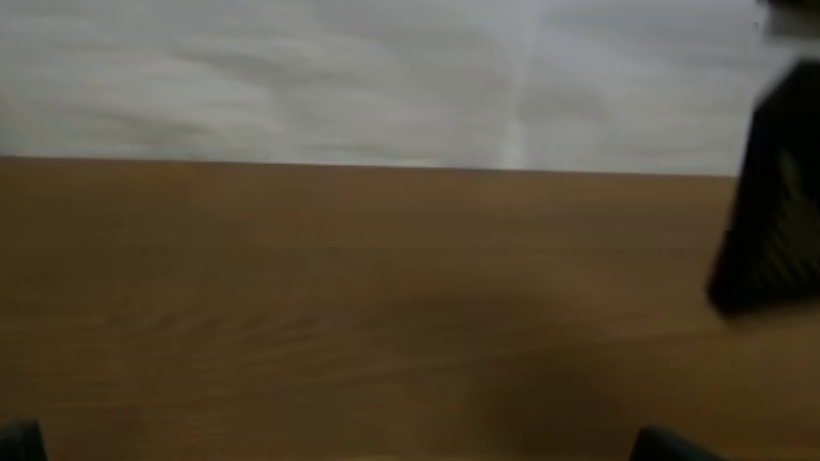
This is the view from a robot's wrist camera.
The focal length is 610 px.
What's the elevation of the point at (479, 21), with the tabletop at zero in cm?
15.4
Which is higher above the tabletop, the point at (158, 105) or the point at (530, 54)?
point at (530, 54)
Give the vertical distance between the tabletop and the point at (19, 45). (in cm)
11.3
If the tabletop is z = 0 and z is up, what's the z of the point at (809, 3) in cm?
23.1
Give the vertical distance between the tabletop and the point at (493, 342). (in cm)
0.0
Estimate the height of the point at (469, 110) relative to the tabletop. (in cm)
6.5
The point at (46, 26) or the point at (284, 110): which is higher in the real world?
point at (46, 26)
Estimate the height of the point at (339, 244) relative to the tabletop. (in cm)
0.0
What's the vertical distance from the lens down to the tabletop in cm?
25.4
